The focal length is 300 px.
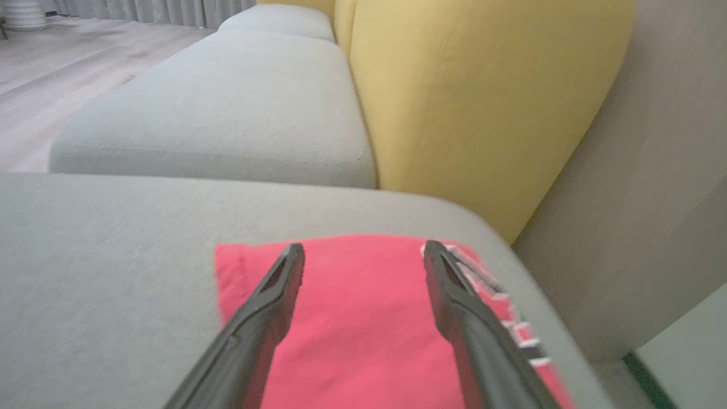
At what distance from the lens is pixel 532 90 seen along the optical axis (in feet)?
1.393

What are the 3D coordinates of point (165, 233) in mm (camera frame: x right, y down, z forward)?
(-178, 26, 265)

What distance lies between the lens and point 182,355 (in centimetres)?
18.1

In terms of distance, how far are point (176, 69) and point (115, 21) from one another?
322.9cm

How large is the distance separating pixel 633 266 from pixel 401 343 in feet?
1.531

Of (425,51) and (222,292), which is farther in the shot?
(425,51)

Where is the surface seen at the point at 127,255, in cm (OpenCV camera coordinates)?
(-19.2, 4.1, 23.5)

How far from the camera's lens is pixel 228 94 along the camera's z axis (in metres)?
0.599

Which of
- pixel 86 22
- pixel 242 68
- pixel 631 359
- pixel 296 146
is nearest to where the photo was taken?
pixel 296 146

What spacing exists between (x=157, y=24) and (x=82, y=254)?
359.3 cm

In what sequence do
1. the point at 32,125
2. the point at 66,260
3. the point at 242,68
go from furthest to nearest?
1. the point at 32,125
2. the point at 242,68
3. the point at 66,260

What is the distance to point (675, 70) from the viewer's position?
0.391 metres

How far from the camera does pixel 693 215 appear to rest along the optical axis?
374mm

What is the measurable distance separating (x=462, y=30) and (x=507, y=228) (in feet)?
1.167

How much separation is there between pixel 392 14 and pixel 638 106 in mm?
455

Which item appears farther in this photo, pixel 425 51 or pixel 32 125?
pixel 32 125

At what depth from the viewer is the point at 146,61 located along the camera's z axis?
188.5 centimetres

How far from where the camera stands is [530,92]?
42.5cm

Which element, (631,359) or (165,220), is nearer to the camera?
(165,220)

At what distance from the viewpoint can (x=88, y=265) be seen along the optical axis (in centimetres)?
22.1

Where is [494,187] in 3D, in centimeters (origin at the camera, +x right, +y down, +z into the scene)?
(22.0, -2.8, 51.3)

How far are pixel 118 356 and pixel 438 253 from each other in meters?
0.206

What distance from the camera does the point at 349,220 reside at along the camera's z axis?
0.334 meters
